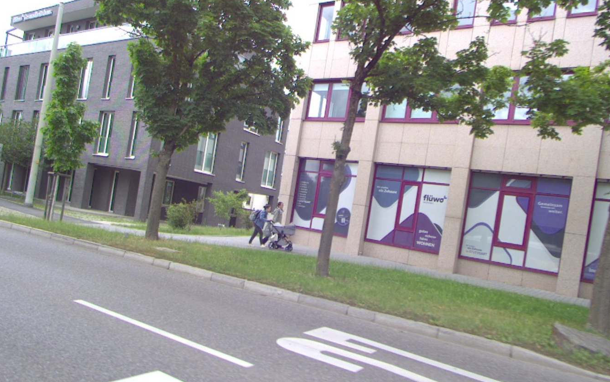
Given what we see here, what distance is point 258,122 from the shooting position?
1286 centimetres

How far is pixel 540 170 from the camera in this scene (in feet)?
46.9

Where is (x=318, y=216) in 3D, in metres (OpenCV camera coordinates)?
(0.59, 1.05, 19.24)

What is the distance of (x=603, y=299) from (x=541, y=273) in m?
7.12

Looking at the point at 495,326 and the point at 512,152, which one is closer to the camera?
the point at 495,326

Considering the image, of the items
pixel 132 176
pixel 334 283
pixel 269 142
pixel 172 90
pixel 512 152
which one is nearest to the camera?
pixel 334 283

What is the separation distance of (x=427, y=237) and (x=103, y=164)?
2096 cm

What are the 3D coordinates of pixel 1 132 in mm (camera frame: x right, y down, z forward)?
(-18237, -3332, 27814)

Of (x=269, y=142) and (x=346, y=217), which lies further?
(x=269, y=142)

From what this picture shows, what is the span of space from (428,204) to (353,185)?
3.29 m

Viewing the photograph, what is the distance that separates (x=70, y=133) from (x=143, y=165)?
11.3 m

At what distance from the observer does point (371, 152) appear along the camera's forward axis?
1771 cm

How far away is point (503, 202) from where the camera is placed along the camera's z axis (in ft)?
49.4

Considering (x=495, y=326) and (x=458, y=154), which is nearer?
(x=495, y=326)

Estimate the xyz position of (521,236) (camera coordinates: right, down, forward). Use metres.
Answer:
(7.10, 1.42, 14.56)

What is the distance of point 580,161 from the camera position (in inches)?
534

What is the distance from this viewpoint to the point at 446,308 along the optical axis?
26.5 feet

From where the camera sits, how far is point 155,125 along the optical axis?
12.7 metres

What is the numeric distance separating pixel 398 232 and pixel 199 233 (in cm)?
824

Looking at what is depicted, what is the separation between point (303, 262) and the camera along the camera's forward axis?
11911mm

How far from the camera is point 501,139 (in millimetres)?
15098

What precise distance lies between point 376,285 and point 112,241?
6.86 meters

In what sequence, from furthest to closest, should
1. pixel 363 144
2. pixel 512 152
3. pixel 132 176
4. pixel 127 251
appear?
pixel 132 176 → pixel 363 144 → pixel 512 152 → pixel 127 251
